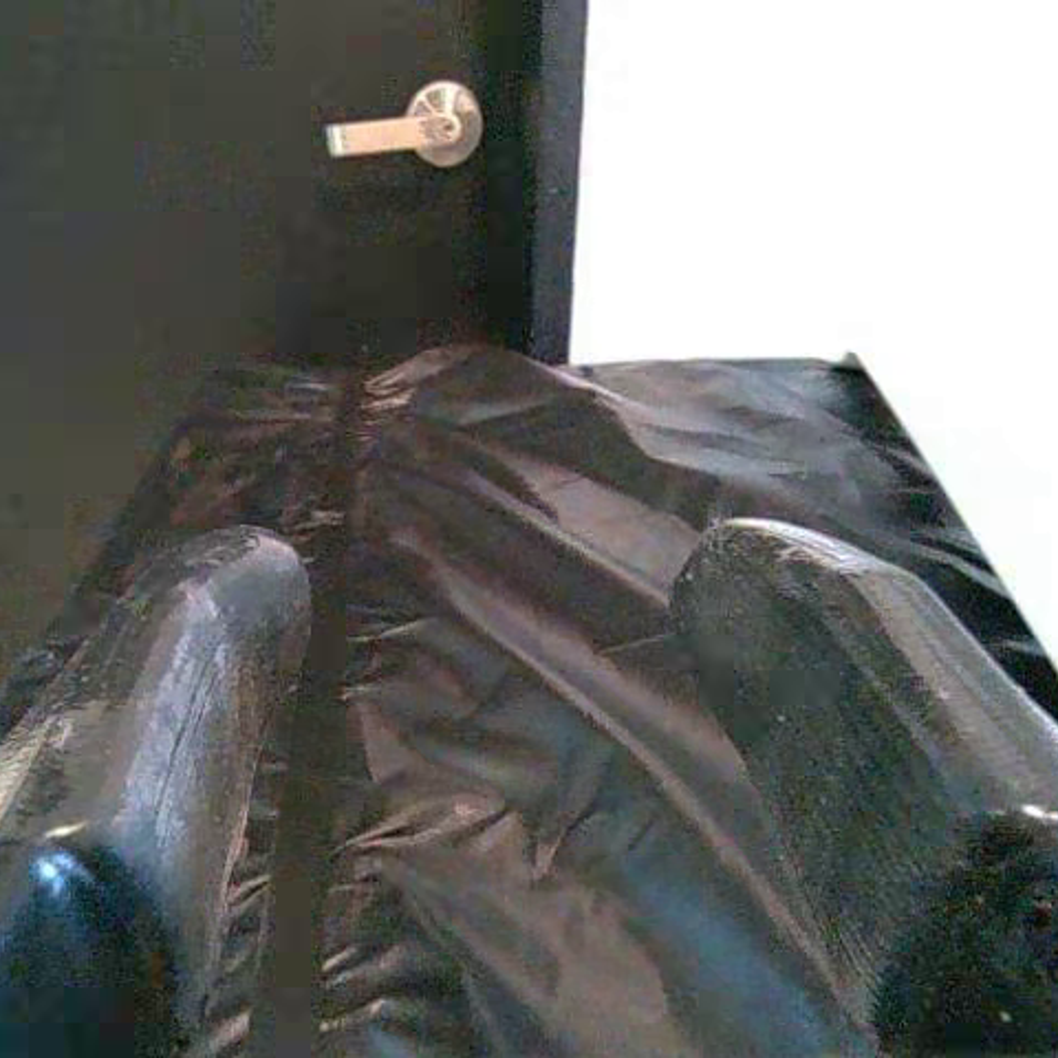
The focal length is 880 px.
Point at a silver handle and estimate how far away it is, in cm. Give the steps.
Position in the image: (411, 128)
Edges: (329, 123), (481, 123)
Apparent size = 481 - 329 = 152 px
Actual size ≈ 13.0 cm
Distance from the camera = focal length · actual size / apparent size = 880 · 13.0 / 152 = 75.3 cm
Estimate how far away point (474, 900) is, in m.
0.227
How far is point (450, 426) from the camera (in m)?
0.520
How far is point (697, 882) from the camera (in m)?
0.228
